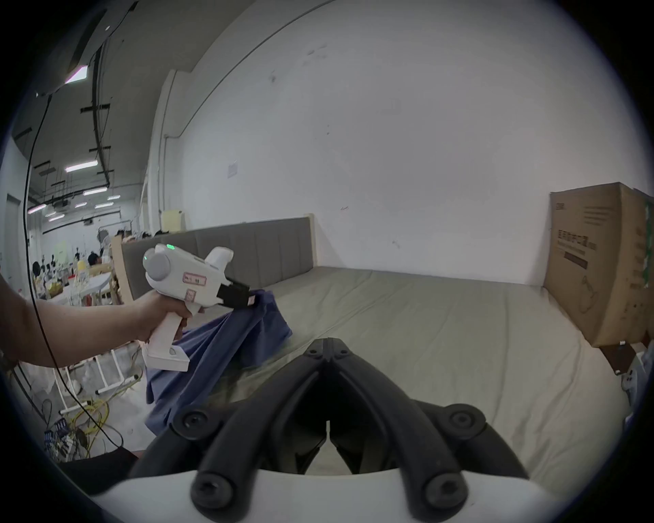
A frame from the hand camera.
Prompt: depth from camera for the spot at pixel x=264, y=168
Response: 158.6 centimetres

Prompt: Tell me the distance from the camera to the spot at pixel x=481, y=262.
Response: 82.5 centimetres

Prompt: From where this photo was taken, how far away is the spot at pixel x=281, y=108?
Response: 133.3 centimetres

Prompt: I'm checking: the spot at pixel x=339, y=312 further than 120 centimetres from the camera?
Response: No

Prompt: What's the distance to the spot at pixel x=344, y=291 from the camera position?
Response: 88.6 centimetres

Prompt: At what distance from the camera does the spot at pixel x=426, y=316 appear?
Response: 58.7 centimetres

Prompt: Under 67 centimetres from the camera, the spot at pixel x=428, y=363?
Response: Yes

